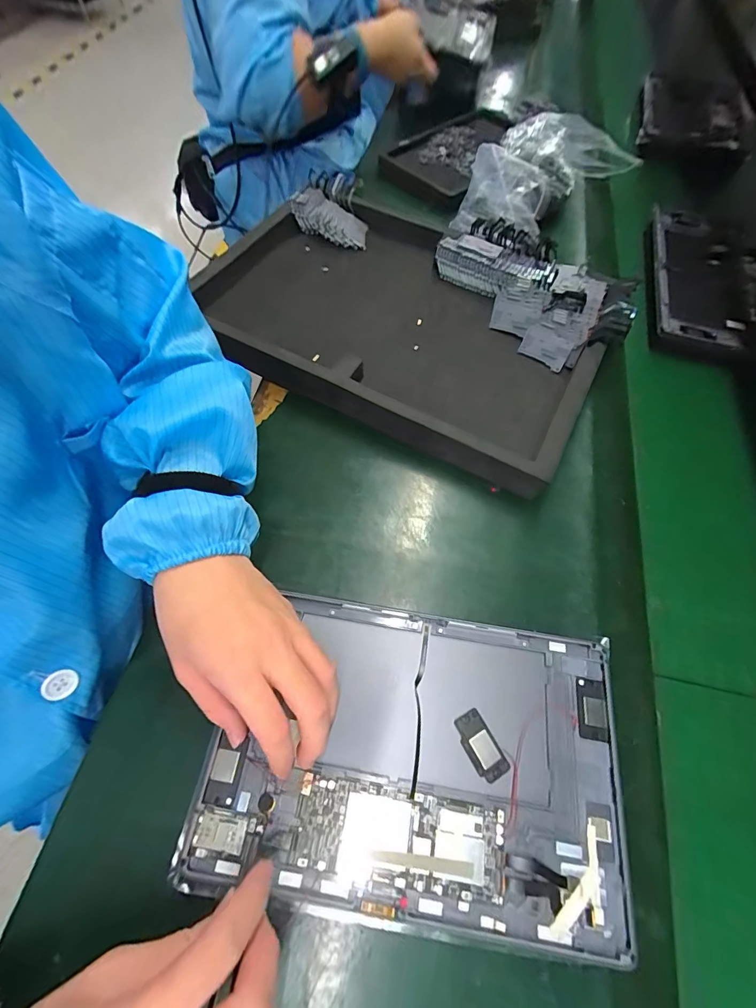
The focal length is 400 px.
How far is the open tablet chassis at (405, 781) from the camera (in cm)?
25.8
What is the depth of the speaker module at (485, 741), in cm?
25.7
